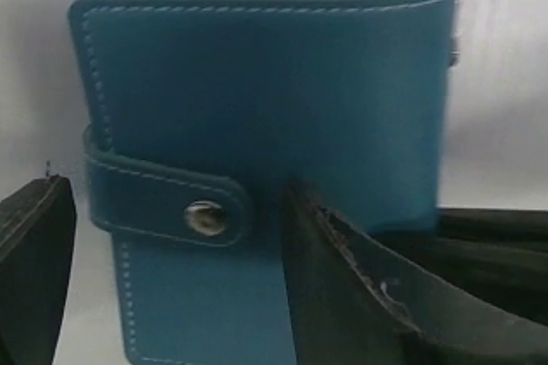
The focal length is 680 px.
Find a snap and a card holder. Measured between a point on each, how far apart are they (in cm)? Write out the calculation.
Snap: at (202, 216), depth ≈ 15.1 cm
Card holder: at (266, 111), depth ≈ 14.1 cm
Gap across the image ≈ 2.7 cm
Depth gap = 15.1 − 14.1 = 1.0 cm
Straight-line distance = √(gap across the image² + depth gap²) = √(2.7² + 1.0²) = 2.9 cm
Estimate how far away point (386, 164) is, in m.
0.143
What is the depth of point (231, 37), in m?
0.135
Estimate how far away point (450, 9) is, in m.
0.135
